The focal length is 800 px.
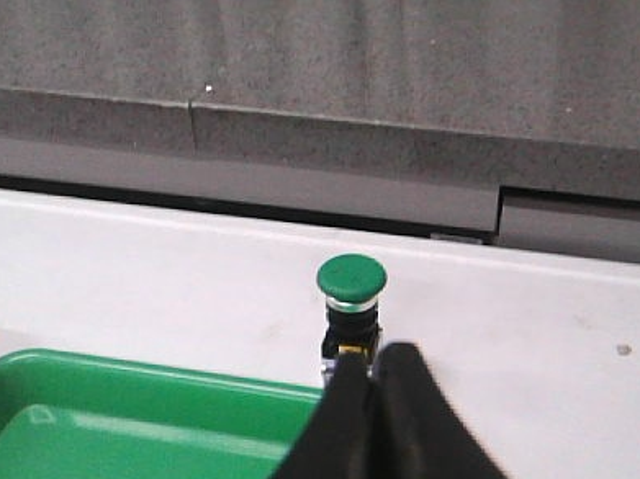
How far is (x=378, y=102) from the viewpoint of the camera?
574mm

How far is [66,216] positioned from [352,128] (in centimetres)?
24.4

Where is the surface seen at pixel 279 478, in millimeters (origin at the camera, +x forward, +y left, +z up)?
(82, 4, -24)

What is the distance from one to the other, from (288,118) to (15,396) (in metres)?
0.244

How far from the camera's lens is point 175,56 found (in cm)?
65.2

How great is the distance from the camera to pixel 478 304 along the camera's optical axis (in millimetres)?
535

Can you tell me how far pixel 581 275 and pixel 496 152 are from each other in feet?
0.353

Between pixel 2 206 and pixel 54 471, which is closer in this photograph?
pixel 54 471

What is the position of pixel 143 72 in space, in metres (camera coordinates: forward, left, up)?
(0.626, 0.136, 0.129)

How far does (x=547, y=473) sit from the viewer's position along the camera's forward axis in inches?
16.69

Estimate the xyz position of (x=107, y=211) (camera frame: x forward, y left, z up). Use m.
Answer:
(0.645, 0.166, 0.022)

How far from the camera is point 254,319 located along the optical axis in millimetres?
531

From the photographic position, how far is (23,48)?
2.202ft

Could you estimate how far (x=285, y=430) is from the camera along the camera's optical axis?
442mm

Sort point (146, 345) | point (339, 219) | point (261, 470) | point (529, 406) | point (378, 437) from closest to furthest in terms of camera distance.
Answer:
1. point (378, 437)
2. point (261, 470)
3. point (529, 406)
4. point (146, 345)
5. point (339, 219)

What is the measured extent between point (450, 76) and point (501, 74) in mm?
40

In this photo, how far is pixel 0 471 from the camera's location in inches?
17.27

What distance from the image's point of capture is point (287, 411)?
43.9cm

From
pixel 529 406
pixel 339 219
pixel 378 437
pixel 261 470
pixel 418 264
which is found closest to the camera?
pixel 378 437

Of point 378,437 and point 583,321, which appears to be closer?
point 378,437

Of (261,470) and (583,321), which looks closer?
(261,470)

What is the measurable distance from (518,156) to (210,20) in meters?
0.329

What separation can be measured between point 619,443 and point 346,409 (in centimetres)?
39.0
